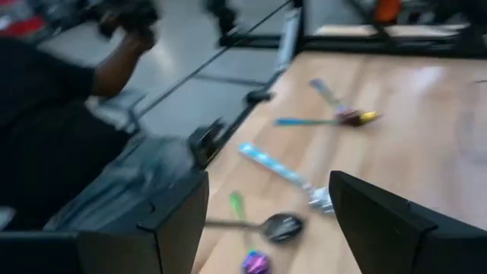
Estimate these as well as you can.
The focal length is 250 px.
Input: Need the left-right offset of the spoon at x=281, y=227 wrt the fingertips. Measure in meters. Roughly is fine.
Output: 0.03 meters to the right
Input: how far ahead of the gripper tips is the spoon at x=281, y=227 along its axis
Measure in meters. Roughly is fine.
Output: 0.14 meters
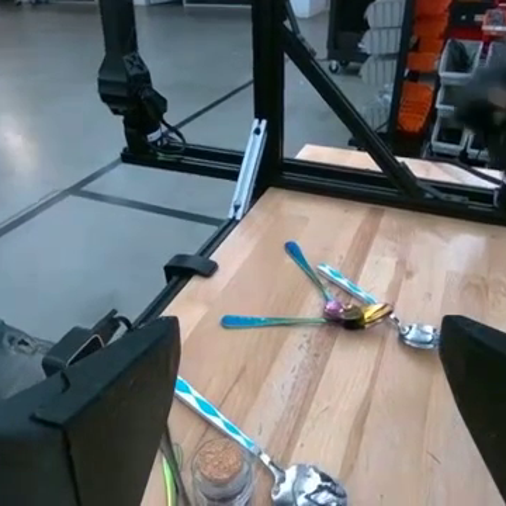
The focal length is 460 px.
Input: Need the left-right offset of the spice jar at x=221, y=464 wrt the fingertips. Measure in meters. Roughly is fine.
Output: 0.04 meters to the left
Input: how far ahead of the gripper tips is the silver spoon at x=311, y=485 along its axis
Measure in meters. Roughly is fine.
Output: 0.14 meters
